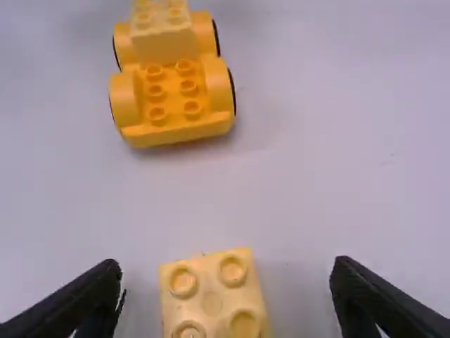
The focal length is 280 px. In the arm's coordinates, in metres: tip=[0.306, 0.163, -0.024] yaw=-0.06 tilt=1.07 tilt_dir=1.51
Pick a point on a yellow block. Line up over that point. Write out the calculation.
Yellow block: at (211, 295)
Spot straight below the gripper: (227, 273)
Gap right in the image ≈ -0.005 m
Gap up in the image ≈ -0.007 m
Image right, in the arm's axes = (cos(yaw), sin(yaw)) = (cos(-0.06), sin(-0.06)) = (0.998, -0.060)
Image up, in the arm's axes = (-sin(yaw), cos(yaw)) = (0.060, 0.998)
Move = gap right × image right + gap up × image up = -0.005 × (0.998, -0.060) + (-0.007) × (0.060, 0.998) = (-0.005, -0.007) m
New position = tip + move = (0.306, 0.163) + (-0.005, -0.007) = (0.301, 0.156) m
Length of the move = √((-0.005)² + (-0.007)²) = 0.009 m
Already lined up (within 0.02 m)? 0.009 < 0.02, so yes
